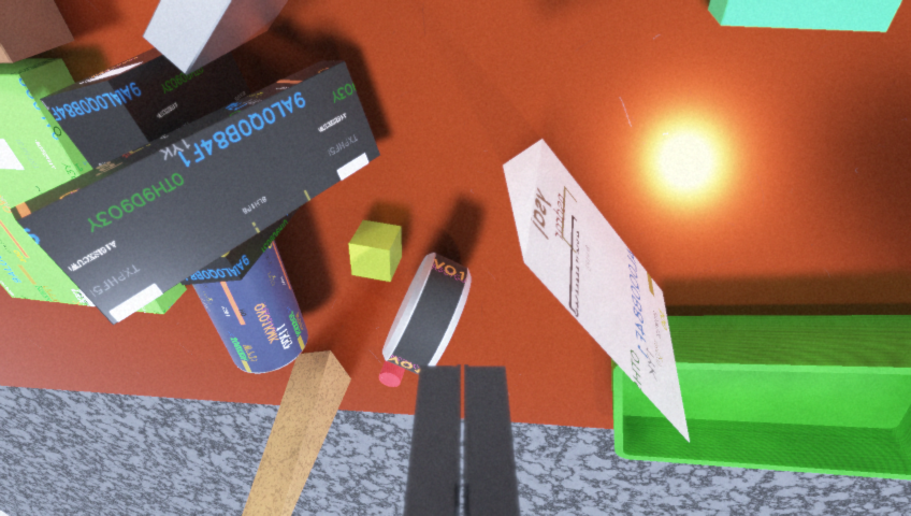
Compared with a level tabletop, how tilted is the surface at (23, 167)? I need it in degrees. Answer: 0
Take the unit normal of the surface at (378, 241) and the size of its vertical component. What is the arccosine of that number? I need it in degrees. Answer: 90
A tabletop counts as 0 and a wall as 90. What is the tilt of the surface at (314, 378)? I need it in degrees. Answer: 77
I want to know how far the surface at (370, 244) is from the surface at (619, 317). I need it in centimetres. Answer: 17.6
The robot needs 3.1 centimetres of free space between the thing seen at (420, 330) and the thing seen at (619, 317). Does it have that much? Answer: yes
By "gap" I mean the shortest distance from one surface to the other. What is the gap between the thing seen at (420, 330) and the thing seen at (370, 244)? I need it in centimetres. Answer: 1.6
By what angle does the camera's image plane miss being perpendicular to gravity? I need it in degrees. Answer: 41
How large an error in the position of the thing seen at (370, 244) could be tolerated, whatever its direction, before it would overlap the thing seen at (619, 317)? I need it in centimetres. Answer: 9.4
